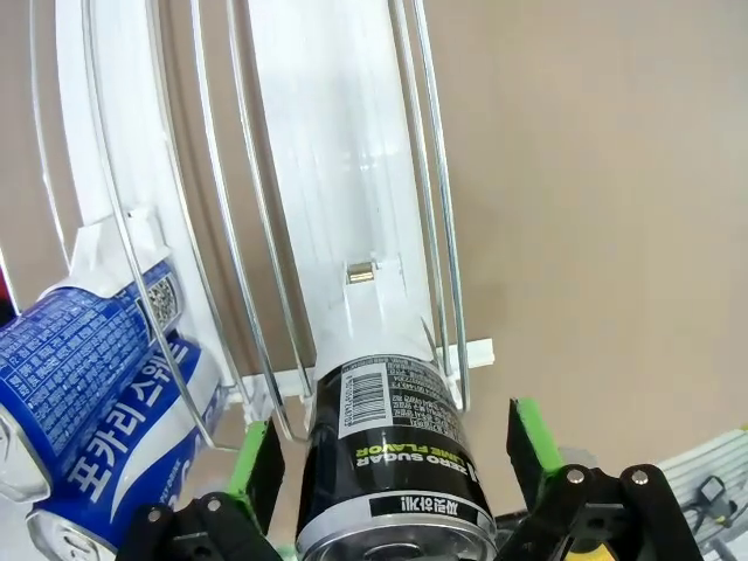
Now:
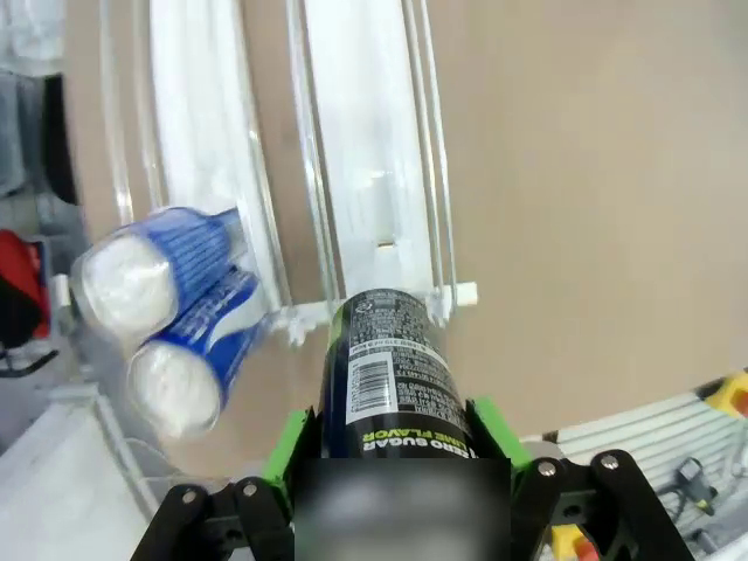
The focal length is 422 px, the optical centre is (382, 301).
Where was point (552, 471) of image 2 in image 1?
on the gripper
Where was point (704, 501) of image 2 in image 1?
[723, 517]
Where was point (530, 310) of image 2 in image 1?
[562, 369]
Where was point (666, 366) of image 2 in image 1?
[710, 413]
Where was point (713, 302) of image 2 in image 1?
out of view
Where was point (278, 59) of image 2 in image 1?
[207, 41]
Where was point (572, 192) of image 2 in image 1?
[625, 217]
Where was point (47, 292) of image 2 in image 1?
hidden
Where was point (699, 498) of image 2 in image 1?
[718, 515]
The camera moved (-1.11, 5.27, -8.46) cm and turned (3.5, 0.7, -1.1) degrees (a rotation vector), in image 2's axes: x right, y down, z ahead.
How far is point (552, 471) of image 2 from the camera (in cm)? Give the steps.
Match in image 1: it moves with the camera, so can't triangulate
Estimated depth ≈ 9.5 cm
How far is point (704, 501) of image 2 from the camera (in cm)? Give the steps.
Match in image 1: (723, 517)
Lens distortion: too large to triangulate
Estimated depth ≈ 60.0 cm
